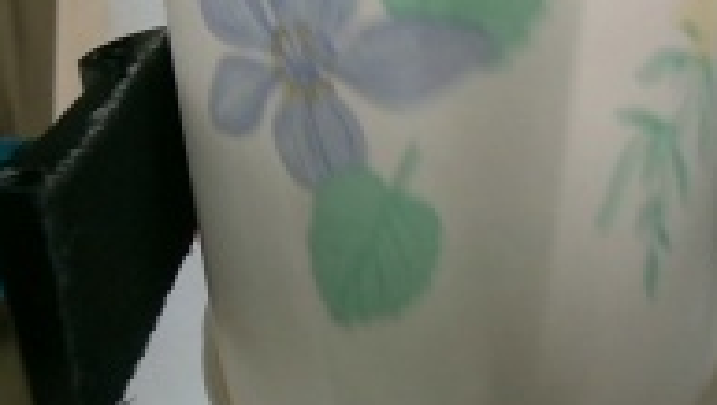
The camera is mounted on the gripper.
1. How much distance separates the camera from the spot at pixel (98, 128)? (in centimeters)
Approximately 8.3cm.
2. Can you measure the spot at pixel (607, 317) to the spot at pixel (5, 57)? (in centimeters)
Roughly 30.2cm.
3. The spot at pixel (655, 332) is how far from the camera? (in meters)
About 0.086m from the camera.
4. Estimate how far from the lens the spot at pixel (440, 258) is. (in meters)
About 0.079m from the camera.
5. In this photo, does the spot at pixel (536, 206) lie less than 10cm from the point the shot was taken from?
yep
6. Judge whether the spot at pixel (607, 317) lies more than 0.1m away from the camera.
nope
